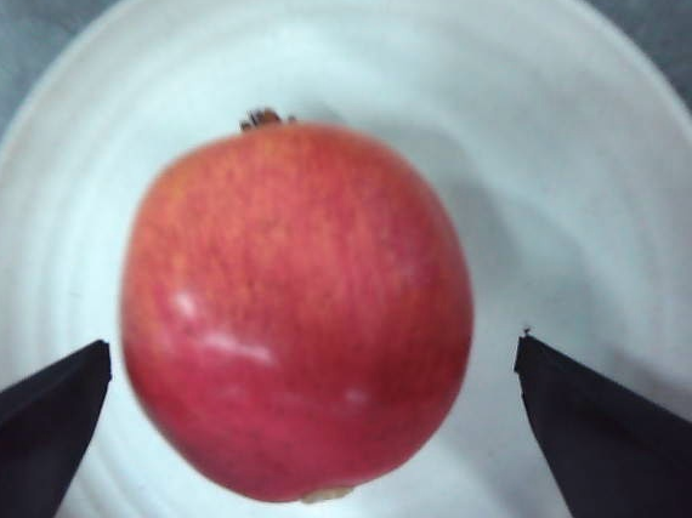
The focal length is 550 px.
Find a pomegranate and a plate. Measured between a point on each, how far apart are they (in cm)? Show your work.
Pomegranate: pixel (298, 312), depth ≈ 9.1 cm
Plate: pixel (595, 154), depth ≈ 15.2 cm
Offset in the image plane ≈ 8.7 cm
Depth offset = 15.2 - 9.1 = 6.1 cm
Total distance = √(offset in the image plane² + depth offset²) = √(8.7² + 6.1²) = 10.6 cm
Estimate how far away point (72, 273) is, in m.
0.177
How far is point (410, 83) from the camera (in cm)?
16.4
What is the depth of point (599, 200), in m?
0.151
